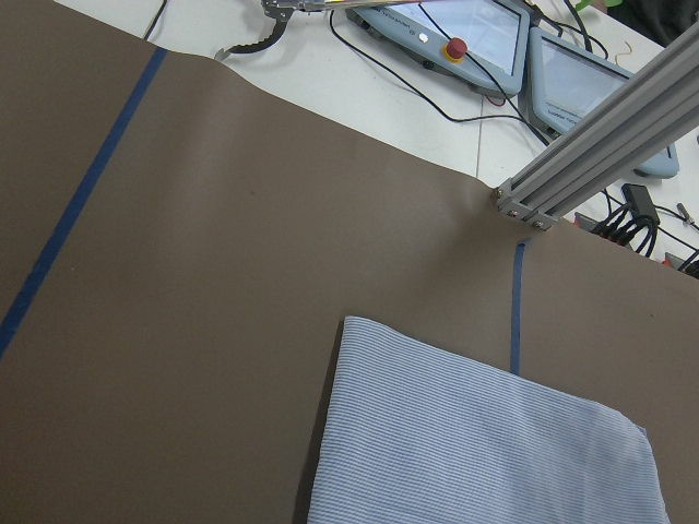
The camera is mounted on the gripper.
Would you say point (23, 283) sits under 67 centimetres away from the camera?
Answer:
yes
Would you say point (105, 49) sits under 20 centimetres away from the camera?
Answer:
no
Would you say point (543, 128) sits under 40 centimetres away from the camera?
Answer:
no
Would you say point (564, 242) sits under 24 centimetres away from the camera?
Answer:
no
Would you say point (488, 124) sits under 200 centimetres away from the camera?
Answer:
yes
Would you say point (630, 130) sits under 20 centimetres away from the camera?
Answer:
no
